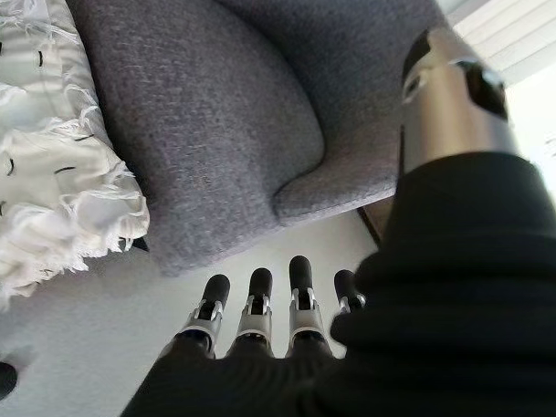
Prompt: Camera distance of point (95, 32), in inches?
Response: 16.0 inches

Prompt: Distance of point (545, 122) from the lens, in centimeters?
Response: 136.7 centimeters

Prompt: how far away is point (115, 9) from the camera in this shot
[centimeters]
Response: 41.3 centimeters

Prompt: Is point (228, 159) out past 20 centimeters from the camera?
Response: Yes

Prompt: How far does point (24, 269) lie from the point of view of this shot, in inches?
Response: 17.1 inches

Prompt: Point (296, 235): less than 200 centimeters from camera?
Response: Yes

